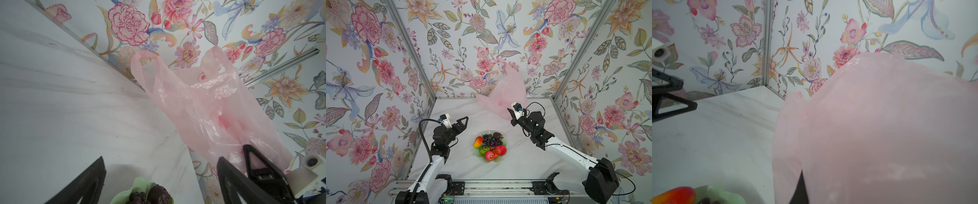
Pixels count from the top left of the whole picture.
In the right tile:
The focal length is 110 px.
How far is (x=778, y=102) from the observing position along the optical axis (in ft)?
2.230

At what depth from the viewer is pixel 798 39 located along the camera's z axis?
605 millimetres

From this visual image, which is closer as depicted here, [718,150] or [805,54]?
[718,150]

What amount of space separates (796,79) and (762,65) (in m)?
0.286

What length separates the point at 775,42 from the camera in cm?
70.4

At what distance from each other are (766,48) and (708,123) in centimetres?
49.4

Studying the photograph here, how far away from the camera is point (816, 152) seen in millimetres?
241

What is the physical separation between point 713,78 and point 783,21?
0.474m

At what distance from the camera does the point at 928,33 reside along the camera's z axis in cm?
33.5

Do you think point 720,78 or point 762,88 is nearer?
point 720,78

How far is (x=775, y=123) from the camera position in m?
0.540

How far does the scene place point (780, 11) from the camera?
0.626 metres

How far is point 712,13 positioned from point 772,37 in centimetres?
28.8

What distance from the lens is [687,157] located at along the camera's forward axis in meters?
0.339

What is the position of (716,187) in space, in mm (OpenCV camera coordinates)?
(-210, 191, 256)

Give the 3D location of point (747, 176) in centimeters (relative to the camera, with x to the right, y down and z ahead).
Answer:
(-18.7, 22.2, 33.7)

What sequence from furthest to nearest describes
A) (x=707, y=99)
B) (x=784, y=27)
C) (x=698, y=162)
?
1. (x=784, y=27)
2. (x=707, y=99)
3. (x=698, y=162)
